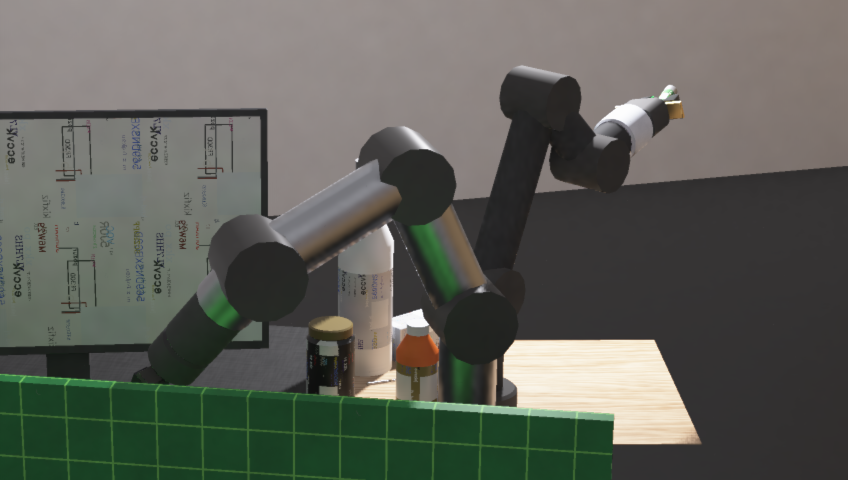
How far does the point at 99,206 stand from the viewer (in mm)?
2538

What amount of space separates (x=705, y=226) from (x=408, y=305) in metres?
1.073

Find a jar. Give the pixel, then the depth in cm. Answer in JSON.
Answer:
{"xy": [330, 357], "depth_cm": 265.4}

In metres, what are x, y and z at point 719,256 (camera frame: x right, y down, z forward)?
(0.793, 0.044, 5.413)

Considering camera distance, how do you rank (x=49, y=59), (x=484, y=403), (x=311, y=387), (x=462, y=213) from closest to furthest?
(x=484, y=403) → (x=311, y=387) → (x=49, y=59) → (x=462, y=213)

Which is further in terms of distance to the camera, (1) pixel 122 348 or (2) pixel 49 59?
(2) pixel 49 59

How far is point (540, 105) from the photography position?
8.506ft

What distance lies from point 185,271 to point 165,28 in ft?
9.618

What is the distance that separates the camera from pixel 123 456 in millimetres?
2177

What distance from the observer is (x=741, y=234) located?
5.598 m

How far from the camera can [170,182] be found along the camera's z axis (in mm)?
2539

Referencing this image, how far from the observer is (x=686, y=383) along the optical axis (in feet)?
14.948

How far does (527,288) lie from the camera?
5.144 m

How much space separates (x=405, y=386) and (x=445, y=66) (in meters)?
3.149

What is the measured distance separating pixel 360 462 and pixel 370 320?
2.115 ft

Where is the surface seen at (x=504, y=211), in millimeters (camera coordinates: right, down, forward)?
(104, -37, 2613)

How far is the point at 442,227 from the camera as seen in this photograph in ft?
7.880

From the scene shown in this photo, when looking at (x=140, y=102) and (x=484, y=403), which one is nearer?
(x=484, y=403)
